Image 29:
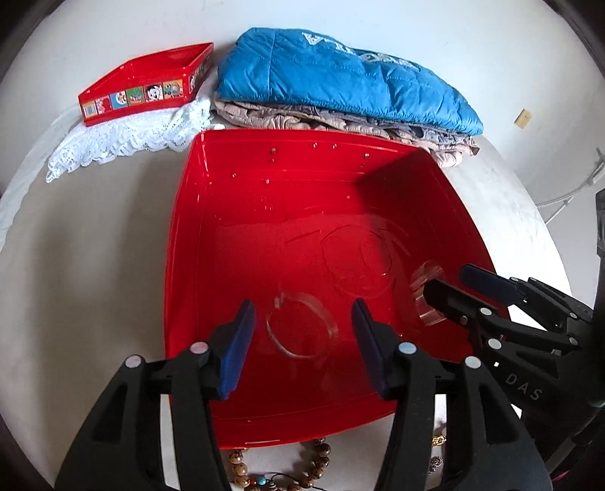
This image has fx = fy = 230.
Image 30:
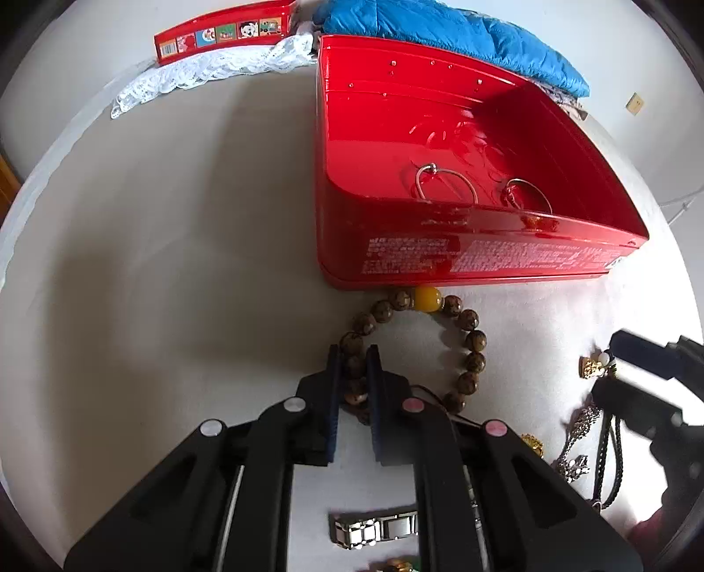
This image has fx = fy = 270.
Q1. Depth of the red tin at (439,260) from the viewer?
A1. 116 mm

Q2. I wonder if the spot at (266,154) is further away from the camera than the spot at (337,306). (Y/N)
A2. Y

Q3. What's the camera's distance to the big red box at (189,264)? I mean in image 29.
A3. 157 mm

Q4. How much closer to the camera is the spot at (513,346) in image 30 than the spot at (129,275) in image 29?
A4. 28 mm

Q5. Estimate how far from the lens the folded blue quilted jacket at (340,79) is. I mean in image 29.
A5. 256 mm

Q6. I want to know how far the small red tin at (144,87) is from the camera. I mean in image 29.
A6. 226 mm

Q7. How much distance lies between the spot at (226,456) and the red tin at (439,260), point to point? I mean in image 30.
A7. 111 mm

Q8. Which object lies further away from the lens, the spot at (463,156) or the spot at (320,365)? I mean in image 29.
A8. the spot at (463,156)

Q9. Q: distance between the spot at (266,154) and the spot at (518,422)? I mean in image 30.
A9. 242 mm

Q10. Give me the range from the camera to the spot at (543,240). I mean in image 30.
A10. 105 mm

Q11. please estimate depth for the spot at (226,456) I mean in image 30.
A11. 61 mm

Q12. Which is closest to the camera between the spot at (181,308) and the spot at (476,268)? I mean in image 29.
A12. the spot at (181,308)

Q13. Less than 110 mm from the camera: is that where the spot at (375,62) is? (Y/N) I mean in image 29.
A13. N

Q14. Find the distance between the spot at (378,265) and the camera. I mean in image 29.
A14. 217 mm

